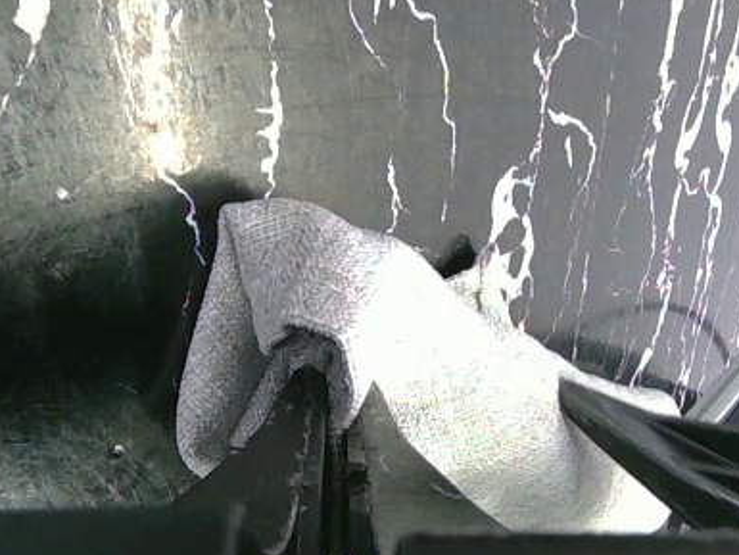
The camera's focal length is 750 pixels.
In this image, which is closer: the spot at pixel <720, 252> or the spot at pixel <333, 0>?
spot at pixel <333, 0>
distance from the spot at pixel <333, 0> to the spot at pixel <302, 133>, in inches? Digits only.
1.0
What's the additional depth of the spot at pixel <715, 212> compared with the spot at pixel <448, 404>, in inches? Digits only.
7.6
